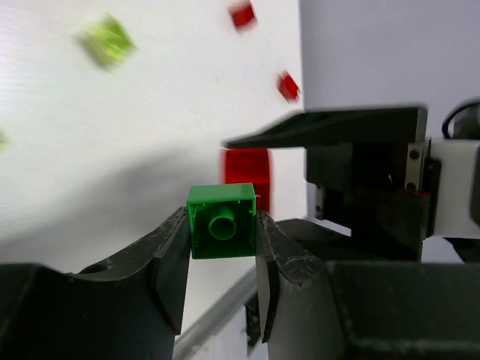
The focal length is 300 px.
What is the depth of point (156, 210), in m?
0.35
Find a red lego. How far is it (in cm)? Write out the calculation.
Position in the image: (287, 86)
Opposite edges: (279, 76), (297, 100)
Size in the image = sqrt((297 - 279)^2 + (100 - 76)^2) = 30 px
Physical size: about 6.3 cm
Depth = focal length * physical size / size in the image = 300 * 6.3 / 30 = 63.0 cm
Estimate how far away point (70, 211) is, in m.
0.27
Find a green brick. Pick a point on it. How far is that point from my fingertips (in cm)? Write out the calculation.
Where the fingertips would meet: at (223, 216), depth: about 14.9 cm
Green brick: at (222, 210), depth: about 13.6 cm
Ahead = object depth - fingertip depth = 13.6 - 14.9 = -1.3 cm
Right of the fingertips: about 0.0 cm
Down from the fingertips: about -0.4 cm
Total distance = sqrt(ahead^2 + right^2 + down^2) = sqrt((-1.3)^2 + 0.0^2 + (-0.4)^2) = 1.4 cm
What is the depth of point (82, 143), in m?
0.27
